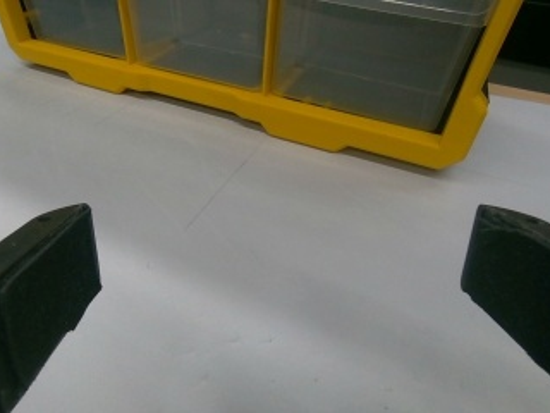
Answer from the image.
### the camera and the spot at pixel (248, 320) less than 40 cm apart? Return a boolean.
true

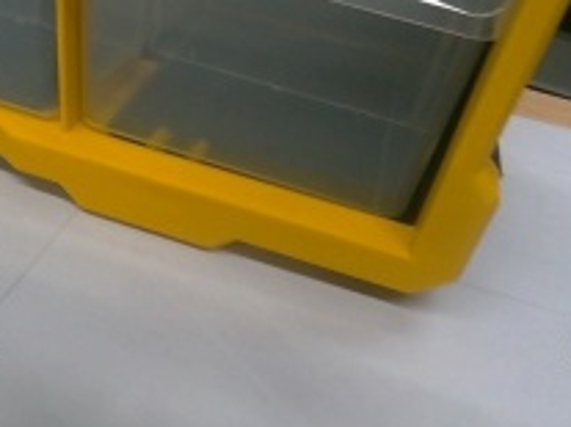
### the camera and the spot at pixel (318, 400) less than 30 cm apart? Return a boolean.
true

